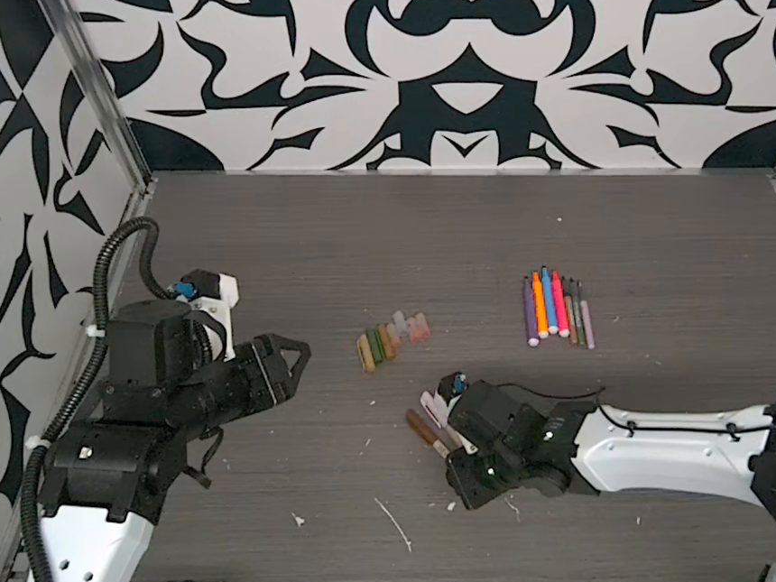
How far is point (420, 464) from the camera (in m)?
0.900
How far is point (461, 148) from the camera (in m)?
1.239
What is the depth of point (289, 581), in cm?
81.4
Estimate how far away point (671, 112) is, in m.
1.181
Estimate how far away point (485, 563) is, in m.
0.820
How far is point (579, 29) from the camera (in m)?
1.070
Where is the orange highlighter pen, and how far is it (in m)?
(540, 324), 1.021 m
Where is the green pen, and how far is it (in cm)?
(577, 291), 105.9 cm
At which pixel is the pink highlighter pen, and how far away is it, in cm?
(562, 328), 101.8 cm
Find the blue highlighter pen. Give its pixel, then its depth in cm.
(552, 327), 101.9 cm
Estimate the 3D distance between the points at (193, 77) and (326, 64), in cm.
21.9
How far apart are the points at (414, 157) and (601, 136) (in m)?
0.337
